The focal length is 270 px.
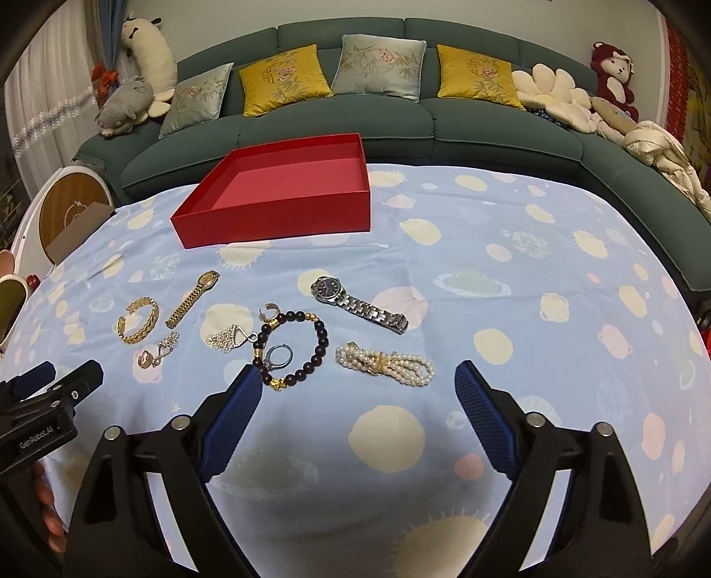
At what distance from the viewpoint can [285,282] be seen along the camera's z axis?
252mm

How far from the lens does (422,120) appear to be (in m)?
0.809

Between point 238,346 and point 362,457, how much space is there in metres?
0.130

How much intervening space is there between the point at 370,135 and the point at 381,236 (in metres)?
0.703

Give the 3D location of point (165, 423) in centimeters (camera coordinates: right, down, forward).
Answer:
(-15.1, 10.6, 15.8)

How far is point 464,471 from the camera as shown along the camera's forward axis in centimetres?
13.3

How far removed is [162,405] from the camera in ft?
0.549

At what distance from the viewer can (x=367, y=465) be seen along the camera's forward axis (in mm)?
142

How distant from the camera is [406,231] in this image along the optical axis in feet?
0.964

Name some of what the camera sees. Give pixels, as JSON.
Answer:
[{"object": "pearl bracelet", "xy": [384, 361]}]

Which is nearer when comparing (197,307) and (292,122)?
(197,307)

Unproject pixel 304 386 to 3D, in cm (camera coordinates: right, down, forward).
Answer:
(-3.6, 6.9, 18.2)

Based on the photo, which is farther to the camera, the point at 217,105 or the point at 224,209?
the point at 217,105

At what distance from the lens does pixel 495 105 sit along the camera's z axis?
2.871ft

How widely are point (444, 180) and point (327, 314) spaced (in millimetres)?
295

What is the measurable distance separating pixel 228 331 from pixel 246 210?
0.440 feet

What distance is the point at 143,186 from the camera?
0.910 m

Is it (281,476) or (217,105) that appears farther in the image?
(217,105)
